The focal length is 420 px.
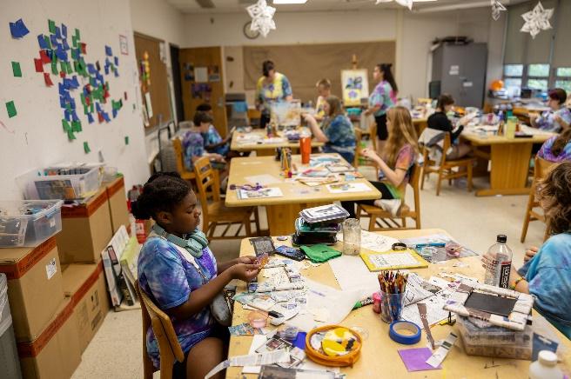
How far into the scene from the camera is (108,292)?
9.86 ft

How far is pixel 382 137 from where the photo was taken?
20.6 feet

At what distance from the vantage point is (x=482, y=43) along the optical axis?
934cm

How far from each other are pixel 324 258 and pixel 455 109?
20.6ft

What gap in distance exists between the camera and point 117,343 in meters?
2.66

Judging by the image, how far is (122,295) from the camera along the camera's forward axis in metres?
3.12

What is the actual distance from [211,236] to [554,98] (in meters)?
5.03

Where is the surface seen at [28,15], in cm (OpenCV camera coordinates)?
(-157, -107, 259)

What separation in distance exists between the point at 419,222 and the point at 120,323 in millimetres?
2461

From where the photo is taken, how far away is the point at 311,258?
1961mm

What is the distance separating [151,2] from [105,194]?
175 inches

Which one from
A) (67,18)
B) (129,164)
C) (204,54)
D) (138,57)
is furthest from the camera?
(204,54)

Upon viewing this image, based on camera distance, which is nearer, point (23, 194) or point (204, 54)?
point (23, 194)

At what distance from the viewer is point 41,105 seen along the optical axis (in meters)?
2.71

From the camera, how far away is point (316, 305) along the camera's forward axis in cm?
160

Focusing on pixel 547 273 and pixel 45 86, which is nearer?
pixel 547 273

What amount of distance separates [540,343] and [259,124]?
18.4 feet

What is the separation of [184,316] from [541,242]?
3704mm

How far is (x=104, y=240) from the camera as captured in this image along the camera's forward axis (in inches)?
116

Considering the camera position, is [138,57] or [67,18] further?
[138,57]

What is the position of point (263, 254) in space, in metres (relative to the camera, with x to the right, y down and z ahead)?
(-0.11, 0.31, 2.03)

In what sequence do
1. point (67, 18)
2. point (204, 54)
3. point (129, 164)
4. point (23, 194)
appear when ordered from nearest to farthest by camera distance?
point (23, 194), point (67, 18), point (129, 164), point (204, 54)

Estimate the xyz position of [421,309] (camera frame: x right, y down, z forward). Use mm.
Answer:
(498, 437, 1549)
